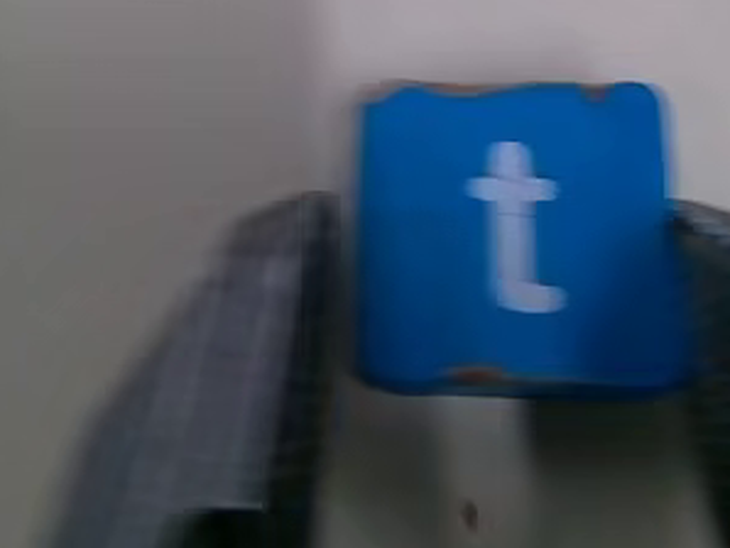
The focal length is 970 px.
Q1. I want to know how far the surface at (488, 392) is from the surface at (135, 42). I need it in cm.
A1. It's about 5.3 centimetres.

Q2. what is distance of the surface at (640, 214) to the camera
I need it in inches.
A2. Maybe 3.8 inches.

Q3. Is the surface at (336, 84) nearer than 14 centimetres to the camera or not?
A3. Yep.

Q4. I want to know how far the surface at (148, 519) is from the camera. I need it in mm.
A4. About 63 millimetres from the camera.

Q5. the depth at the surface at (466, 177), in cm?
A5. Roughly 9.7 centimetres.

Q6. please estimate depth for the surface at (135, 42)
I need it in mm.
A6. 104 millimetres.

